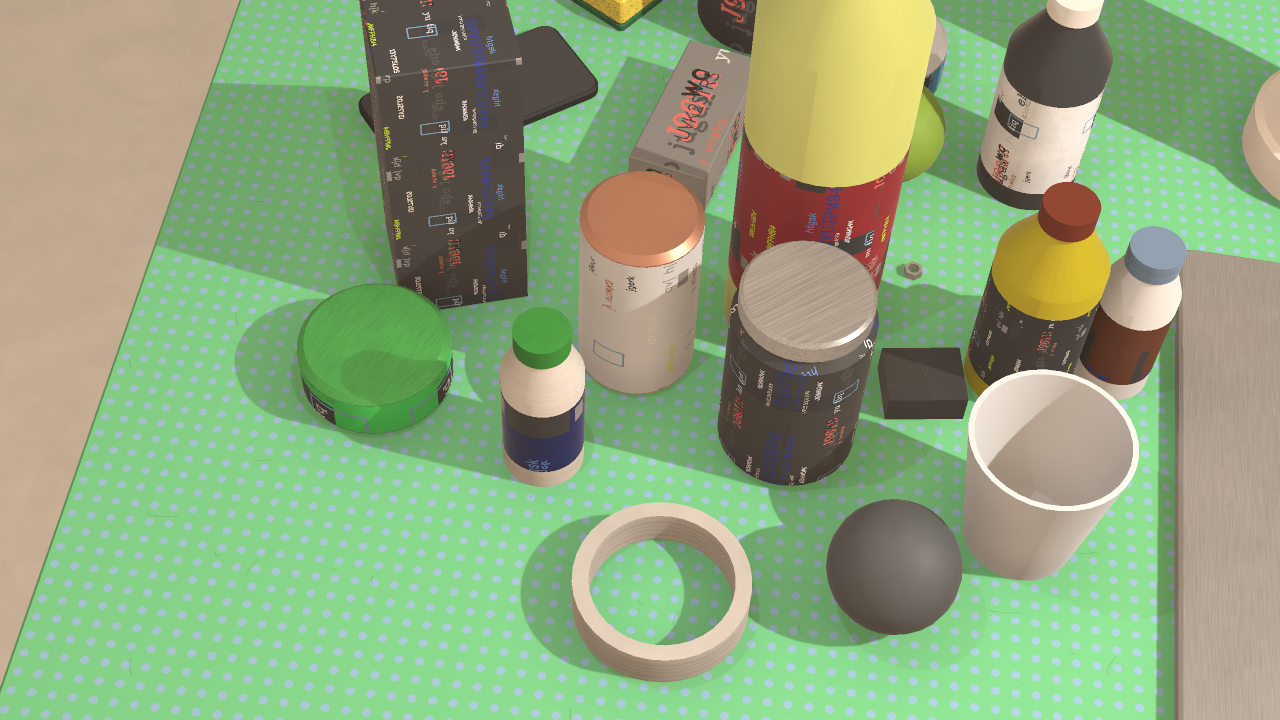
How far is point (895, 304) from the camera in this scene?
110.3 centimetres

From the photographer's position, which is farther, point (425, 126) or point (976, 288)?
point (976, 288)

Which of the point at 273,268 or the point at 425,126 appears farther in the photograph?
the point at 273,268

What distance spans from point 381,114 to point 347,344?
14.3 cm

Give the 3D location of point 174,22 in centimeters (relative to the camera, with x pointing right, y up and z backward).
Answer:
(-60.7, 44.0, -243.5)

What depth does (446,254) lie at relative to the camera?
3.444ft

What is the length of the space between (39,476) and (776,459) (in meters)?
1.25

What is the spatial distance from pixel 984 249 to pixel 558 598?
1.150ft

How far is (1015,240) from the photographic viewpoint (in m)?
0.98

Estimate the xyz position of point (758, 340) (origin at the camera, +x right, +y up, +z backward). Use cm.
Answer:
(5.9, 1.0, -93.5)

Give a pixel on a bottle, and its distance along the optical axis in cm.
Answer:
(1040, 290), 97.6 cm

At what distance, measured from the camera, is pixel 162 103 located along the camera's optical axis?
2.35m

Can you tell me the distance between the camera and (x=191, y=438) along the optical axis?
3.381 feet

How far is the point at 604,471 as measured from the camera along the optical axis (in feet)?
3.37

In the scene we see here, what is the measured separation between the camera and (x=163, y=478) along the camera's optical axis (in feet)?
3.33

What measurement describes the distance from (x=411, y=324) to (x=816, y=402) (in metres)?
0.24

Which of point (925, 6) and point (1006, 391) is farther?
point (1006, 391)

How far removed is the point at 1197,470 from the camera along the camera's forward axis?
1.02m
